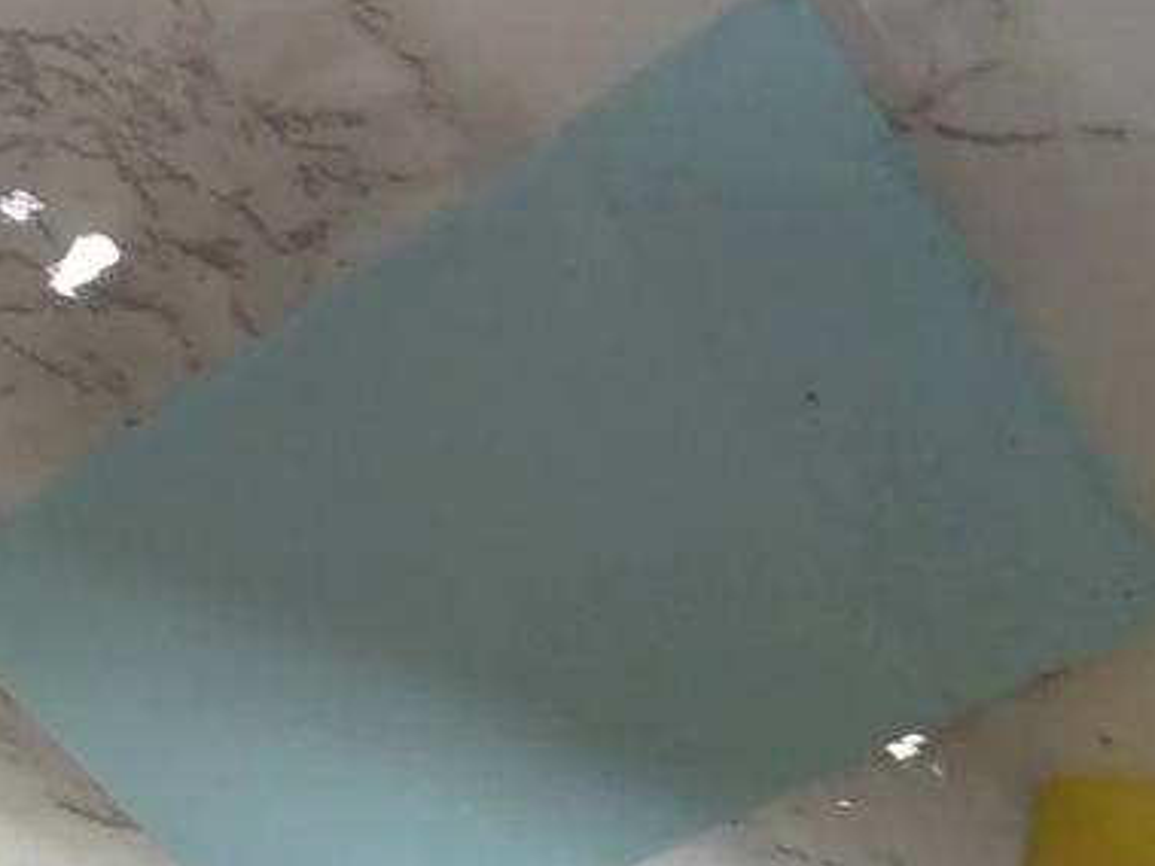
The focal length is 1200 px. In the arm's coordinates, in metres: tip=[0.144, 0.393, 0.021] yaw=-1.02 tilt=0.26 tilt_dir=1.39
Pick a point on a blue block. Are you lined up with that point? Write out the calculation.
Blue block: pixel (568, 510)
Where the gripper would land: (451, 797)
Offset right in the picture ≈ 0.009 m
Offset up in the picture ≈ 0.026 m
Picture right, in the arm's axes = (cos(yaw), sin(yaw)) = (cos(-1.02), sin(-1.02)) = (0.523, -0.852)
Picture up, in the arm's axes = (-sin(yaw), cos(yaw)) = (0.852, 0.523)
Move = offset right × picture right + offset up × picture up = 0.009 × (0.523, -0.852) + 0.026 × (0.852, 0.523) = (0.027, 0.006) m
New position = tip + move = (0.144, 0.393) + (0.027, 0.006) = (0.171, 0.399) m
Distance to move = √(0.027² + 0.006²) = 0.028 m
Lined up (within 0.02 m)? 0.028 ≥ 0.02, so no
